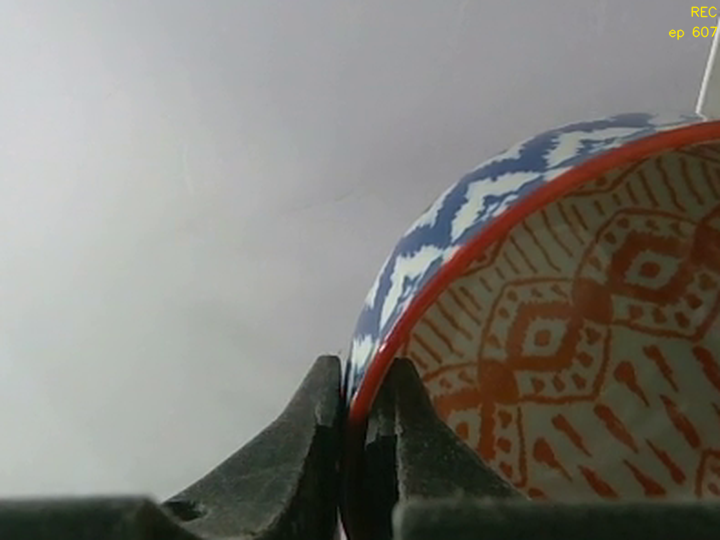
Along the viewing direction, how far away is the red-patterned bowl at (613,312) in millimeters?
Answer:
174 millimeters
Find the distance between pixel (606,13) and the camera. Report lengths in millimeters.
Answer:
378 millimeters
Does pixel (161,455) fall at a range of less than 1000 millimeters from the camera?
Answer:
Yes
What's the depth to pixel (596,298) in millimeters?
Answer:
173 millimeters
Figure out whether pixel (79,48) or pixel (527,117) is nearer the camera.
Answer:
Pixel (527,117)
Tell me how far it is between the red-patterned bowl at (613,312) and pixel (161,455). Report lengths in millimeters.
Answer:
588 millimeters
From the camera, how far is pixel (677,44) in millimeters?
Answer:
375 millimeters
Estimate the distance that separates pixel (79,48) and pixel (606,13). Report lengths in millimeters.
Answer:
343 millimeters
